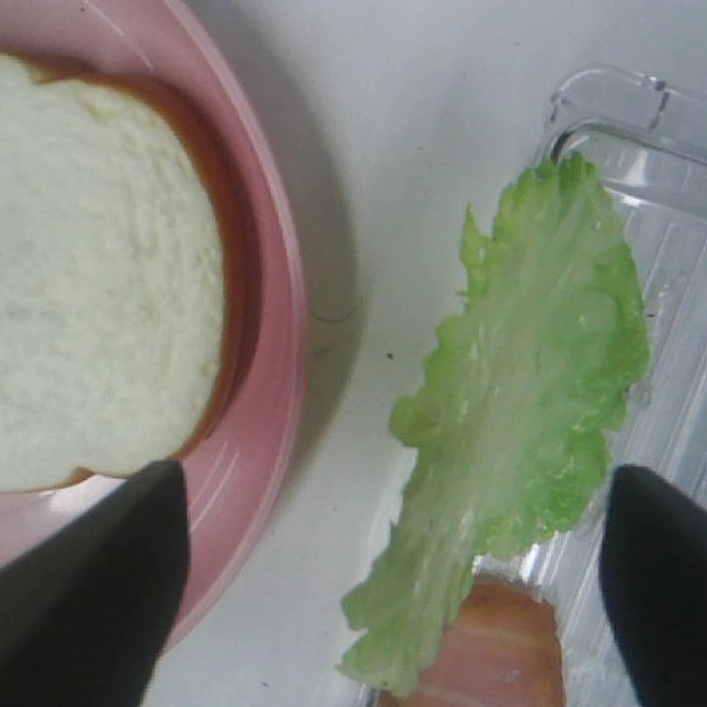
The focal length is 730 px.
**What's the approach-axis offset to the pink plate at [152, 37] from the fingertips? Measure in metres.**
0.080 m.

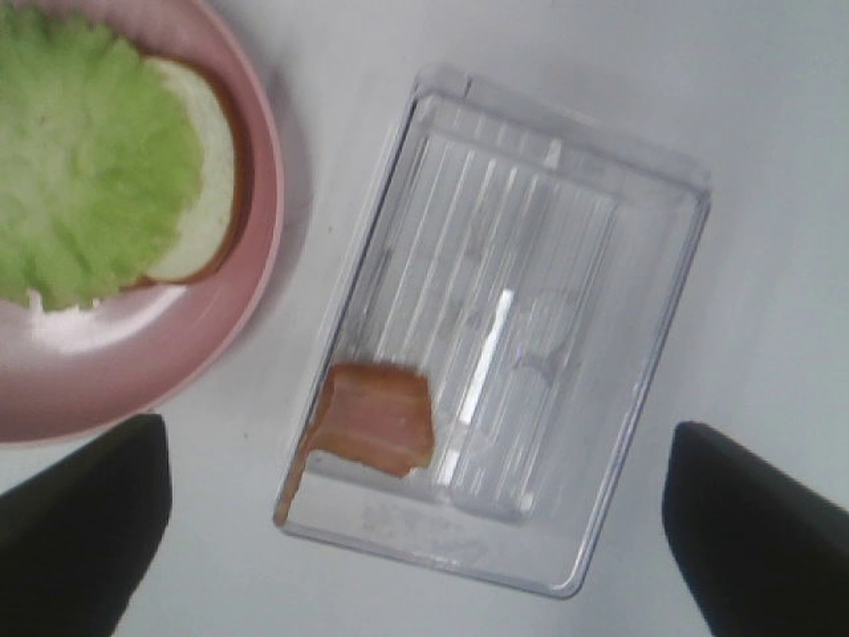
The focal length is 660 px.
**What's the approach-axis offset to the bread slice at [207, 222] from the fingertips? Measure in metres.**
0.159 m.

